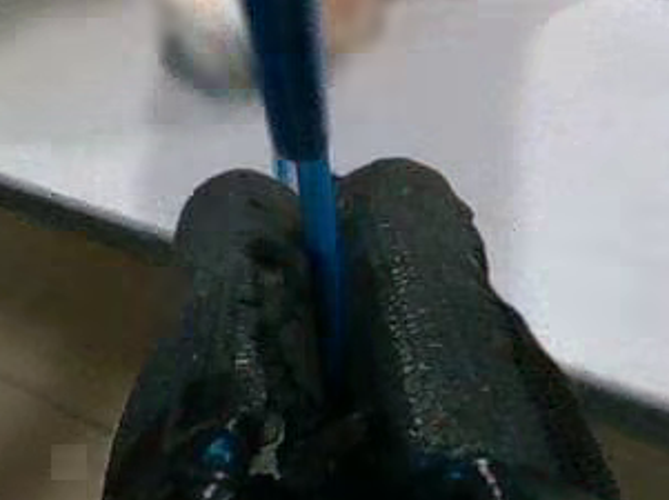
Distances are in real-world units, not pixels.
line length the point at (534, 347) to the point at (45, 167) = 23.4 centimetres.
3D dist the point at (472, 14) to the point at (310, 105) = 26.1 centimetres.
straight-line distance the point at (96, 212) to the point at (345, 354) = 20.3 centimetres.
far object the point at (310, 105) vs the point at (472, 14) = The point at (472, 14).
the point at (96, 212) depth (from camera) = 26.1 centimetres.
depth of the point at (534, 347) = 7.2 centimetres.
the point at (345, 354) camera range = 7.2 centimetres.
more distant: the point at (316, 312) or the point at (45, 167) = The point at (45, 167).
